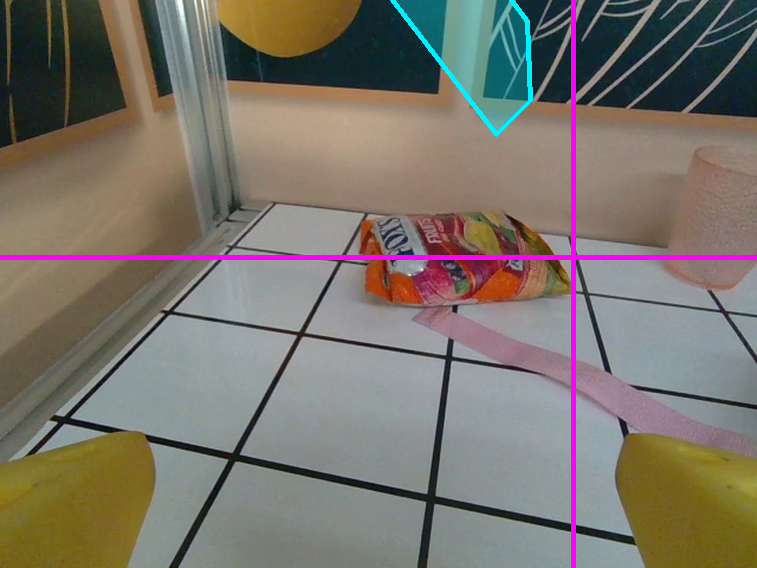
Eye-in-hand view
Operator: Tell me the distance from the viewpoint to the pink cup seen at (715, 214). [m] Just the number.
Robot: 0.343
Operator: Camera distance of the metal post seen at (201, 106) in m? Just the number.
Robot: 0.468
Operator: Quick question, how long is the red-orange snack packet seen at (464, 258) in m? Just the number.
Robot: 0.147
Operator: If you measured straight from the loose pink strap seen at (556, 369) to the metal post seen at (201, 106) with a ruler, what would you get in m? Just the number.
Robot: 0.410
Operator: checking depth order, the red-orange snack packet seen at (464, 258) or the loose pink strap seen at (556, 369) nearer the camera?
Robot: loose pink strap
